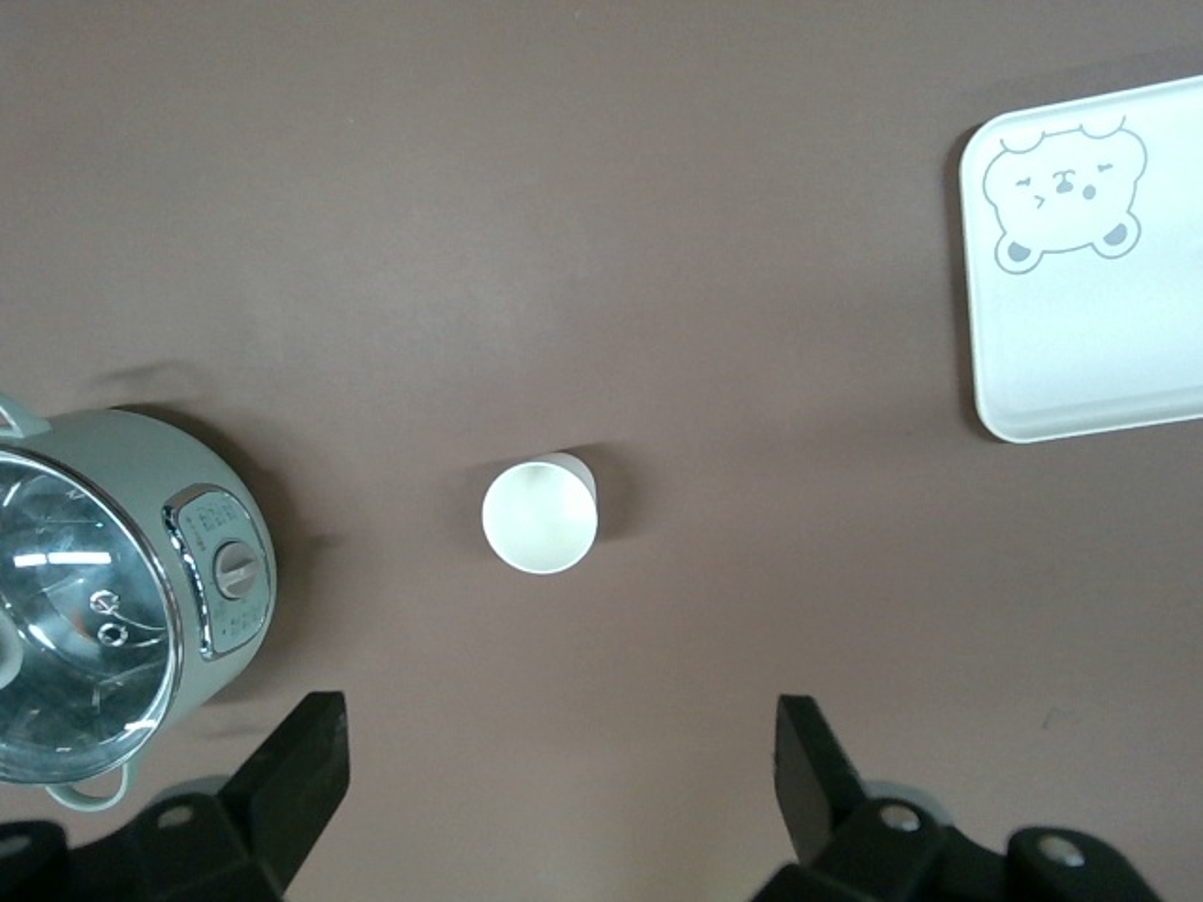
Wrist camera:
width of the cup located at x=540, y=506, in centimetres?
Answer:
7.7 centimetres
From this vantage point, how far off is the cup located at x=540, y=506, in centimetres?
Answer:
47.9 centimetres
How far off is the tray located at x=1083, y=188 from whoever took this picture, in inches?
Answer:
19.1 inches
